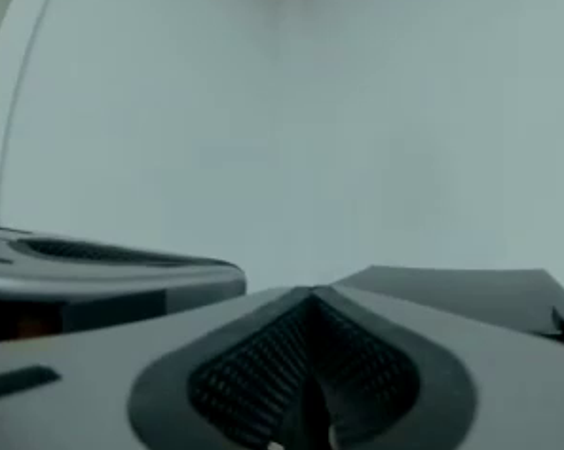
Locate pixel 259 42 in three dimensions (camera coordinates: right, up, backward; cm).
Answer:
(-11.9, 79.1, -109.9)

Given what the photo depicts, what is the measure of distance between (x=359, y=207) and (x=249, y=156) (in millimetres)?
474

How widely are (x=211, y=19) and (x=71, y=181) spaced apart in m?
0.774

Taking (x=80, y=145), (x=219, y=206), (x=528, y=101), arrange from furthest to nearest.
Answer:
(x=219, y=206)
(x=80, y=145)
(x=528, y=101)

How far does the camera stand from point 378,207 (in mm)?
920

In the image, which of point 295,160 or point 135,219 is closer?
point 135,219

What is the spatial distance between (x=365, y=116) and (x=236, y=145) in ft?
1.638

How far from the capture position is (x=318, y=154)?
3.522ft

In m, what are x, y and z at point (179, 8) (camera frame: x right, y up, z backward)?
(-0.402, 0.754, -0.828)

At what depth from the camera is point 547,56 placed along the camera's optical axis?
19.43 inches

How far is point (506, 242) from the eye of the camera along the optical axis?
0.663 meters

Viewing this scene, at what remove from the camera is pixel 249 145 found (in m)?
1.120

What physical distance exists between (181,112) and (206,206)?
1.085 feet

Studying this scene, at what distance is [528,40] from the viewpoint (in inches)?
20.38

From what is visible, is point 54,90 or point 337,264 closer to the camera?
point 54,90

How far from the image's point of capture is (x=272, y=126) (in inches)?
47.10

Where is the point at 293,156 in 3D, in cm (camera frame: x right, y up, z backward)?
(4.5, 27.6, -115.8)

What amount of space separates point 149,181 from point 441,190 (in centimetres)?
88.7

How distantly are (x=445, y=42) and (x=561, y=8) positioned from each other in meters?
0.376

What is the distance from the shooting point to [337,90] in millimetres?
988

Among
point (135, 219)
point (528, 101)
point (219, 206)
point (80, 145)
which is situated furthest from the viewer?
point (219, 206)

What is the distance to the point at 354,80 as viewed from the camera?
3.066ft

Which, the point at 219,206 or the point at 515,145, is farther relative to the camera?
the point at 219,206
